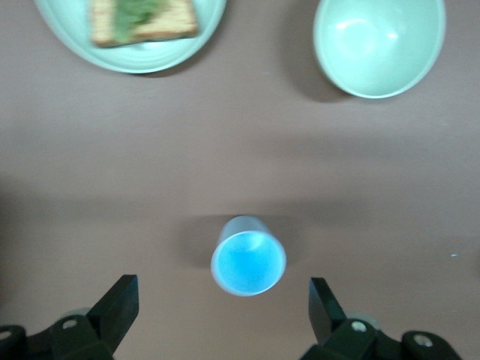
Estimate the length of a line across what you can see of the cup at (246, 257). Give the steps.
True size ≈ 8.0 cm
Edges: (219, 285), (271, 233)
Apparent size = sqrt((271 - 219)^2 + (285 - 233)^2) = 74 px
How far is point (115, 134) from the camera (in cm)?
35.7
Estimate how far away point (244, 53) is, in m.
0.34
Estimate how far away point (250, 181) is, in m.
0.38
